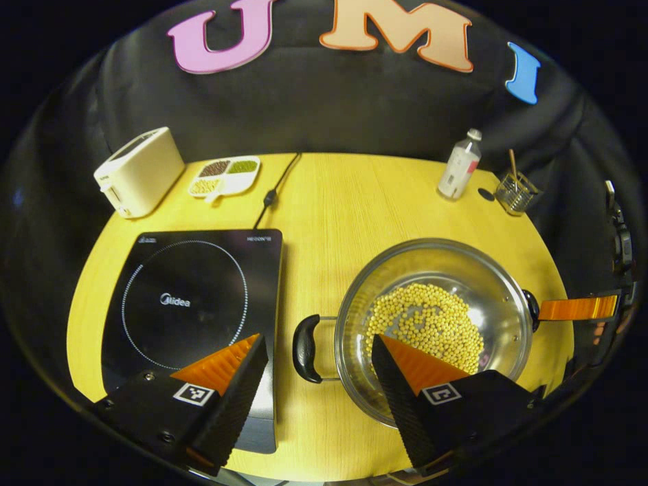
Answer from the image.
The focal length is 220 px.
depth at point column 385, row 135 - 47.7 centimeters
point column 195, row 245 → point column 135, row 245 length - 12.5 centimeters
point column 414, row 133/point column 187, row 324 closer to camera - Point column 187, row 324
